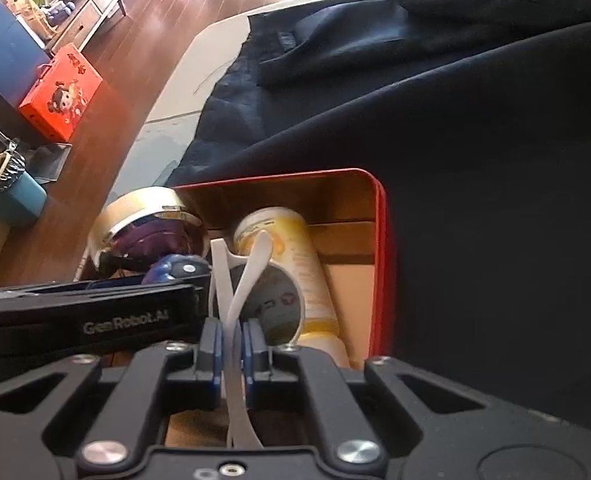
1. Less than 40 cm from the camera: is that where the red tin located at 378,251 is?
yes
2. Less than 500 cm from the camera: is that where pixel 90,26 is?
yes
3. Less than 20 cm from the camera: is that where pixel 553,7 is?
no
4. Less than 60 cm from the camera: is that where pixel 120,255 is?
yes
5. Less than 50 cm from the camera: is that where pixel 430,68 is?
yes
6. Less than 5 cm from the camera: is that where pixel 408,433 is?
no
